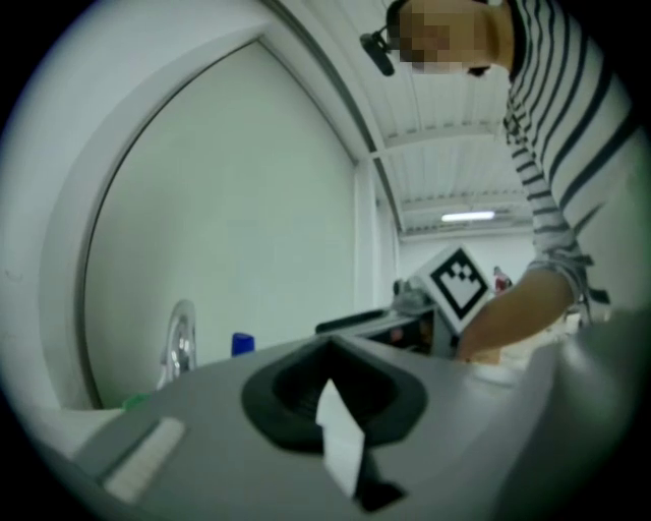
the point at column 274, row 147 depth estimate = 59 cm
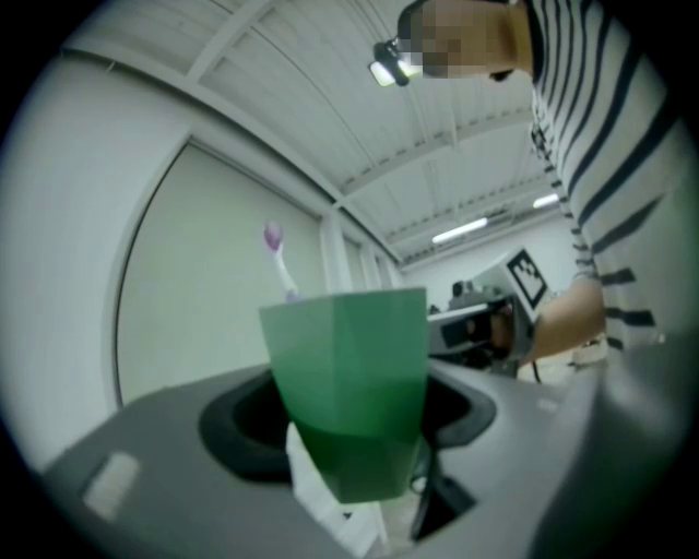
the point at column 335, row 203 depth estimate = 193 cm
